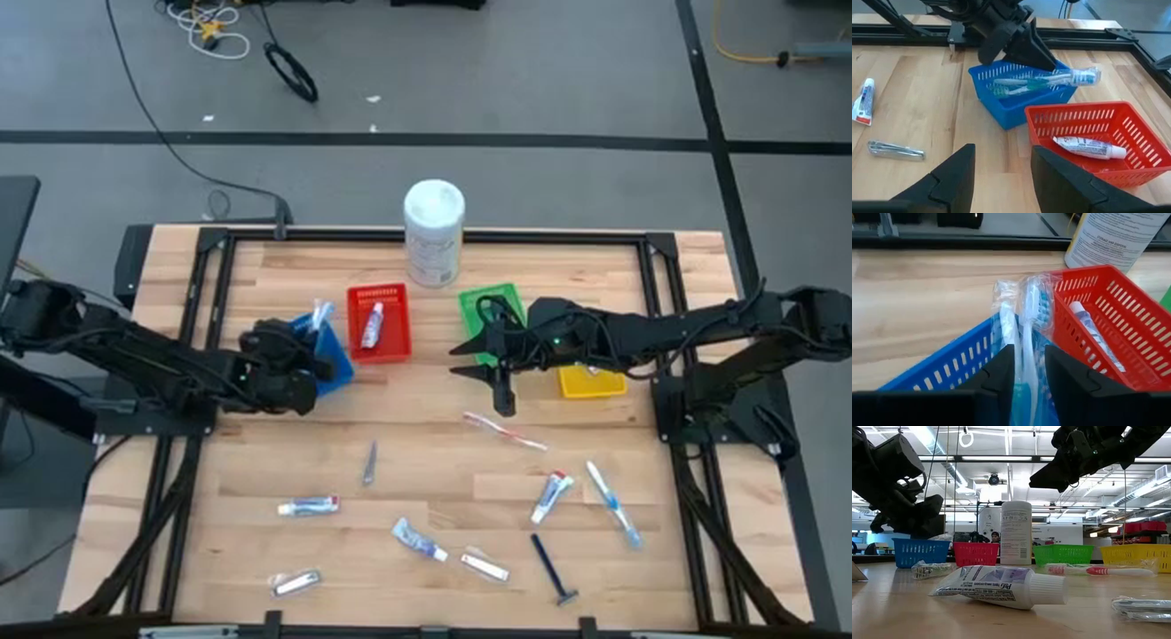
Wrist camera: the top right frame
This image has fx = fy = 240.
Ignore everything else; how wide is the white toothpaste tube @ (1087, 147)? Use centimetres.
Somewhere near 2.5 centimetres.

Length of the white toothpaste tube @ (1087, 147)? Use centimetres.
I'd say 9.8 centimetres.

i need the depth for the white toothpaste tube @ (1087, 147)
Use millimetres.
Depth: 320 millimetres.

